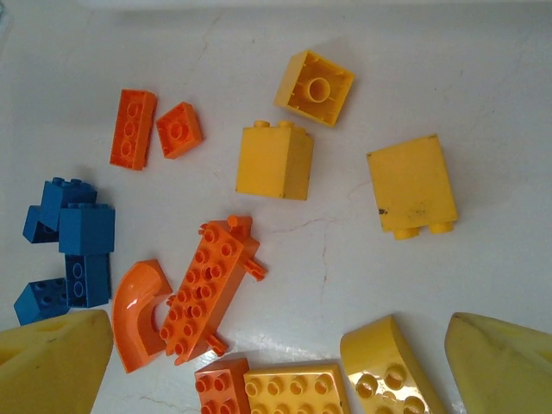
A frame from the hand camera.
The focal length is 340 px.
For the arm to point straight at the yellow plate located at (x=297, y=392), its up/down shift in the gripper's own frame is 4.4 inches down.
In the gripper's forward direction, the gap from the tips to the long orange brick located at (x=211, y=289) measures 4.0 inches.
The side of the gripper that the yellow plate located at (x=297, y=392) is on is the right.
